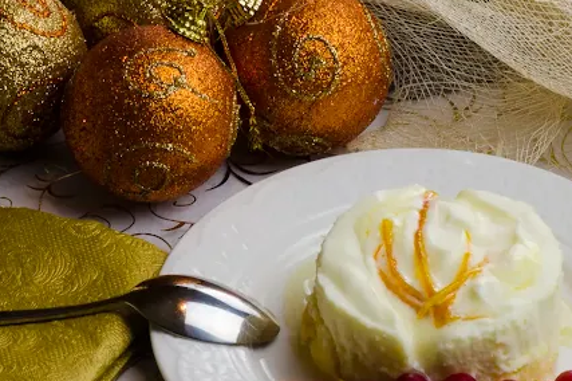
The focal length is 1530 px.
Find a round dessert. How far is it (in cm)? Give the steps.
Location: (437, 290)
Opposite edges: (308, 295), (560, 285)
Span in pixels = √((560 − 308)² + (295 − 285)²) = 252 px
Physical span ≈ 8.4 cm
Depth = focal length × physical span ÷ span in pixels = 1530 × 8.4 ÷ 252 = 51.0 cm
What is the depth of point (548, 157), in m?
0.65
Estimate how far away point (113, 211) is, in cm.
62.8
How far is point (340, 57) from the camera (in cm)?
61.2
